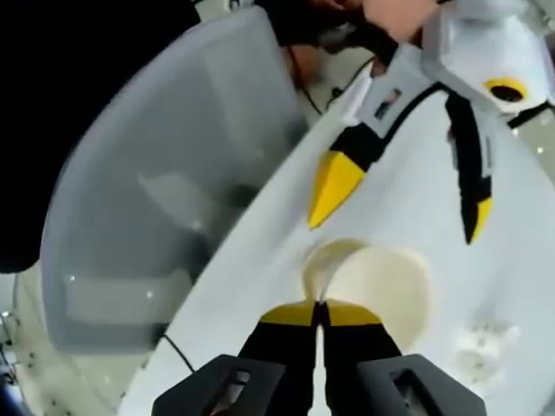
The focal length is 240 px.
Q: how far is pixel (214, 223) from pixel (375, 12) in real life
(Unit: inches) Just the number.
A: 12.1
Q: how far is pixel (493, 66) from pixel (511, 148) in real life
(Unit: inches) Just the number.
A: 17.6
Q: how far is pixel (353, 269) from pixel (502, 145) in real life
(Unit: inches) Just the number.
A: 18.4
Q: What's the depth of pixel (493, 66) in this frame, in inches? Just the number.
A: 2.5
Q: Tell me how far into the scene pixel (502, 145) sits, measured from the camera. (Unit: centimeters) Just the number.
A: 30.0
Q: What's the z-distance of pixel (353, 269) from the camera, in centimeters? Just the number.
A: 12.4
